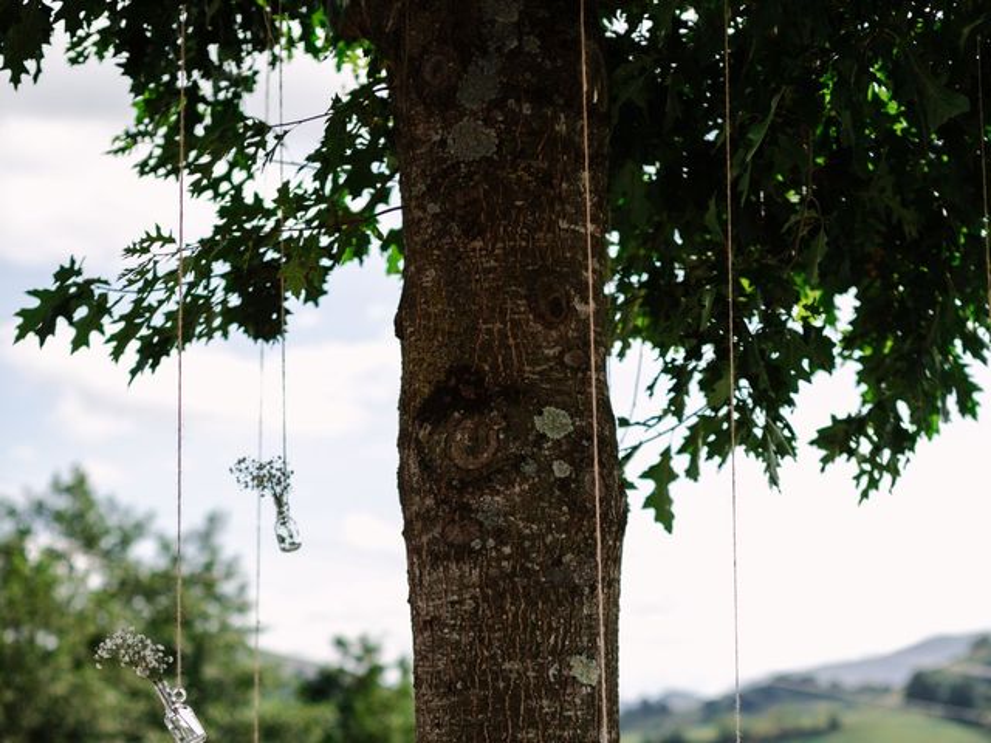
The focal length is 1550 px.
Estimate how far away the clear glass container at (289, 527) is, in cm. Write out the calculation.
Edge pixels: (279, 509), (292, 553)
Physical size ≈ 12.9 cm
Size in pixels = √((292 - 279)² + (553 - 509)²) = 46 px
Depth = focal length · physical size / size in pixels = 1550 · 12.9 / 46 = 434.7 cm
